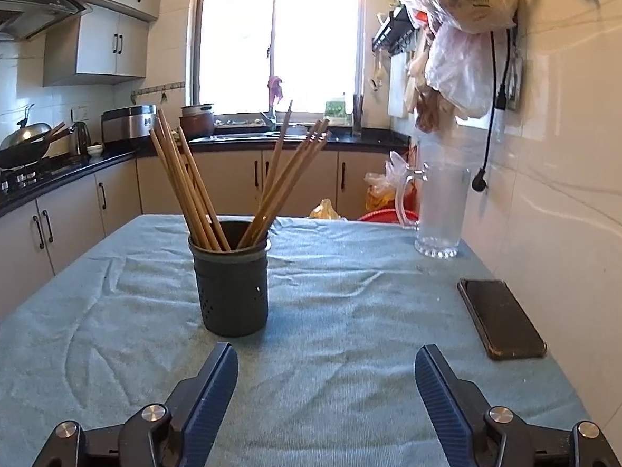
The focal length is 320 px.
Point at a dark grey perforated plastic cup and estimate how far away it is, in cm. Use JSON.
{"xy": [231, 289], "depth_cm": 29.7}
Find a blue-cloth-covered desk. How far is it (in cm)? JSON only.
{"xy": [332, 453], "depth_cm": 20.9}
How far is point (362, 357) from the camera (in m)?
0.307
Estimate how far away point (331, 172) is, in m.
1.515
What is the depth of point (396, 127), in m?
1.692
